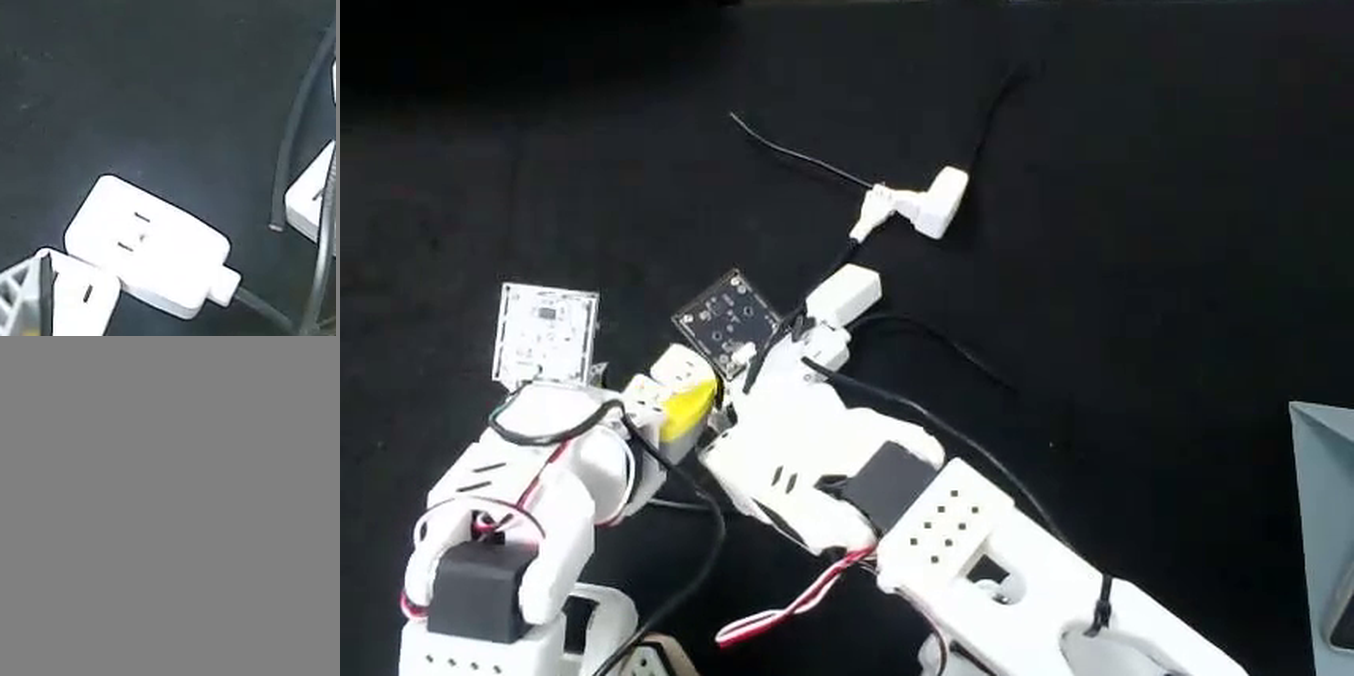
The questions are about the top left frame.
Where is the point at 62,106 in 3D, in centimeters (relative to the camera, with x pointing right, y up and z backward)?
(-4.0, 2.3, -25.8)

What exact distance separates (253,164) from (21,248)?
9.1cm

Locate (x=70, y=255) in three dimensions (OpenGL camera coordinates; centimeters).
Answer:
(-3.2, -2.9, -22.4)

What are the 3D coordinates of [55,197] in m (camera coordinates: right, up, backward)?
(-0.040, -0.011, -0.242)

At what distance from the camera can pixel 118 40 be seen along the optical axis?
10.80 inches

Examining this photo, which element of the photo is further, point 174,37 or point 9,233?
point 174,37

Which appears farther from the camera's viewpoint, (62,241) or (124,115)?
(124,115)

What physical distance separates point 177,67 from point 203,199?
0.186 ft

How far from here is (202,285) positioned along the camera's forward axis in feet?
0.719

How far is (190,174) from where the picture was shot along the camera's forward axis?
9.96 inches

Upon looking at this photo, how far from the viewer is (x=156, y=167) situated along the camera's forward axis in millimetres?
253

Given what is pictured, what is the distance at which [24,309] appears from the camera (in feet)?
0.365

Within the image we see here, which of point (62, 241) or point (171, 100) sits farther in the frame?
point (171, 100)

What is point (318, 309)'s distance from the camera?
233 millimetres

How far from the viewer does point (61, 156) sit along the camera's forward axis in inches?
9.81

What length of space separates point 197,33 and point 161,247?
0.100m

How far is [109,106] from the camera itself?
0.261 meters

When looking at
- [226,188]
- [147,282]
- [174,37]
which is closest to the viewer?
[147,282]

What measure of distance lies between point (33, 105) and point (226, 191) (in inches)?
3.12

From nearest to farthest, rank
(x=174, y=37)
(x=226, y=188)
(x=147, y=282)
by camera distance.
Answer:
1. (x=147, y=282)
2. (x=226, y=188)
3. (x=174, y=37)

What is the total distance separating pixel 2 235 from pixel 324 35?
15.2 cm

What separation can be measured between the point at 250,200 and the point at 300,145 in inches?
1.17

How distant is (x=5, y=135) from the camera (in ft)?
0.820
